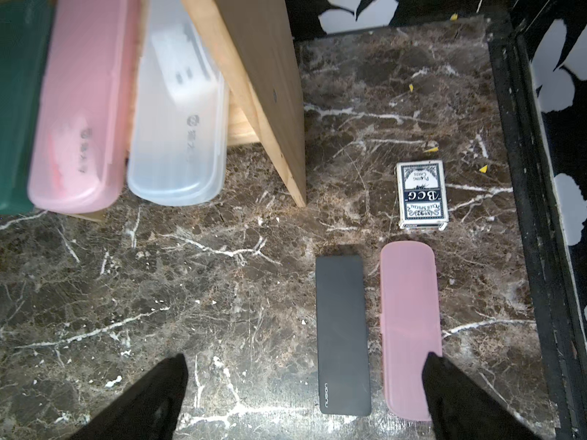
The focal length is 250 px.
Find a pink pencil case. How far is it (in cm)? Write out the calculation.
Position in the image: (411, 329)
Edges: (381, 332), (440, 329)
Apparent size = sqrt((440 - 381)^2 + (332 - 329)^2) = 59 px
True size ≈ 7.9 cm
Distance from the camera = focal length * true size / apparent size = 250 * 7.9 / 59 = 33.5 cm
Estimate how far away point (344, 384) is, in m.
0.333
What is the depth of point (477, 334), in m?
0.342
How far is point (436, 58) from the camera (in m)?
0.425
